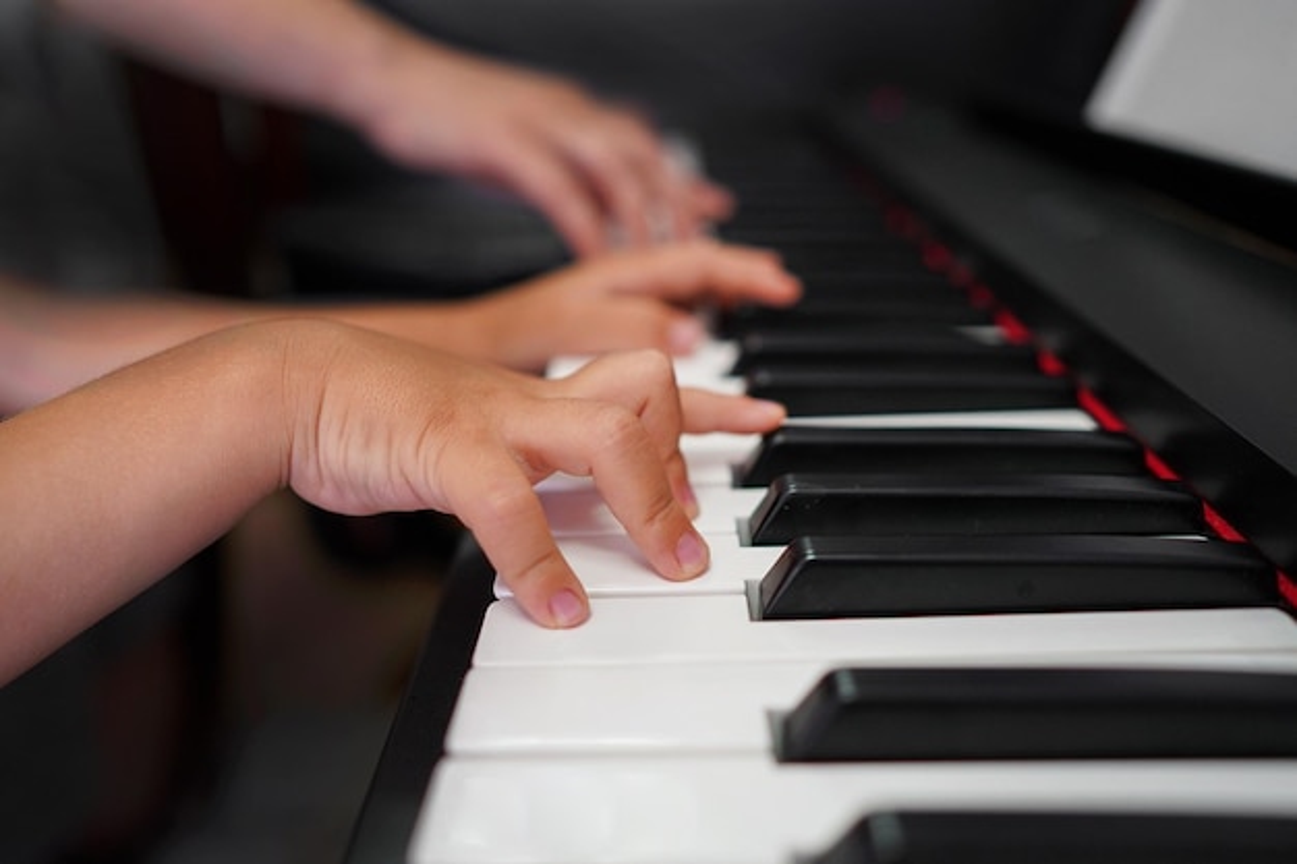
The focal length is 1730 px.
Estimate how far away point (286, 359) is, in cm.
33.3
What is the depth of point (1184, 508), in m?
0.34
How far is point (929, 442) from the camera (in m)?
0.36
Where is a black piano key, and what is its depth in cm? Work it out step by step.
Position in the image: (1012, 577)
Edge pixels: (763, 581), (1273, 572)
Span in pixels = sqrt((1273 - 763)**2 + (581 - 572)**2) = 510 px
True span ~ 9.3 cm
Depth = focal length * true span / span in pixels = 1730 * 9.3 / 510 = 31.5 cm
